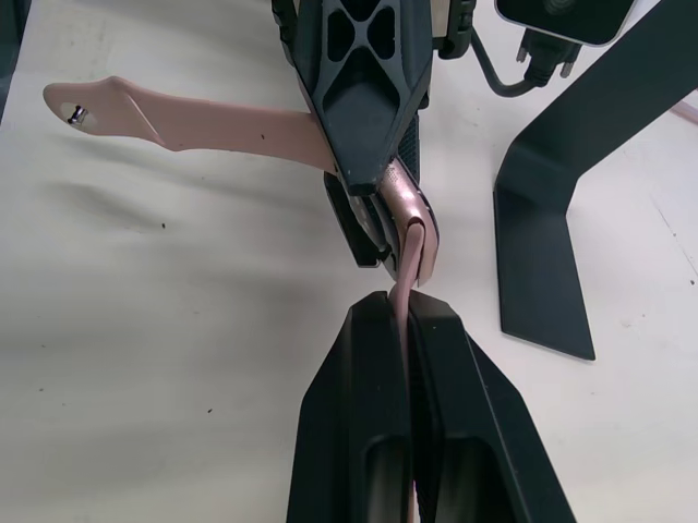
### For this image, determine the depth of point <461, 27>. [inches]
4.9 inches from the camera.

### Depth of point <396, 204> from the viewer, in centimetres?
Roughly 8.5 centimetres.

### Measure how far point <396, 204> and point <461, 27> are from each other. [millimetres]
roughly 74 millimetres

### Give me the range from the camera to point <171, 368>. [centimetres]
Looks like 13.2 centimetres.

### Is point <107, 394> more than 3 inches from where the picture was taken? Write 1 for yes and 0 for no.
1

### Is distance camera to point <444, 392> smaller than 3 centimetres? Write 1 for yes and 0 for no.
0

